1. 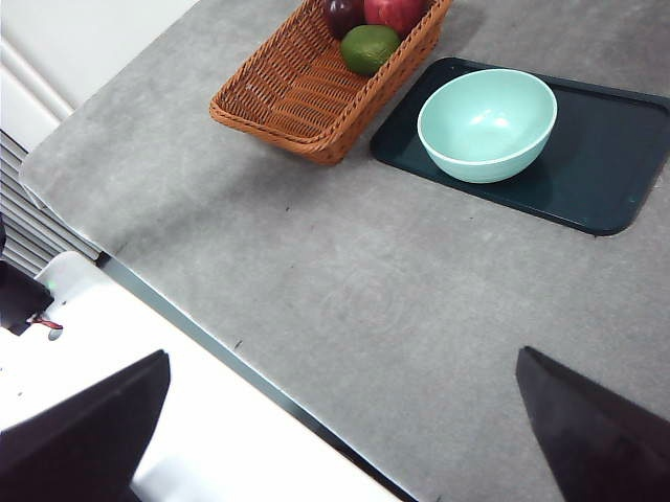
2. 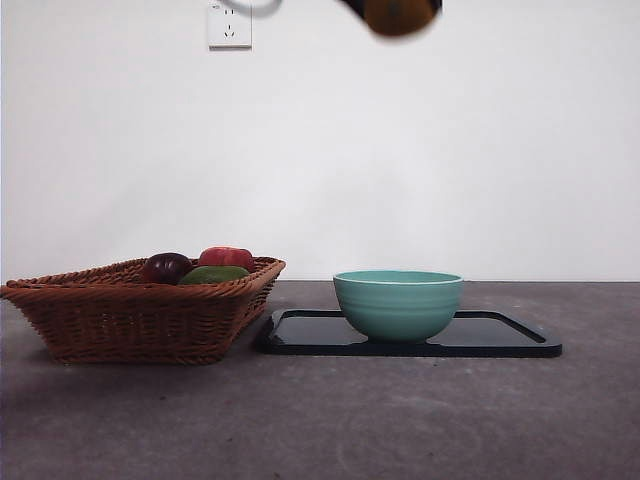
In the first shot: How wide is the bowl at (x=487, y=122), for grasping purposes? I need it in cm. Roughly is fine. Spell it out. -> Twelve centimetres.
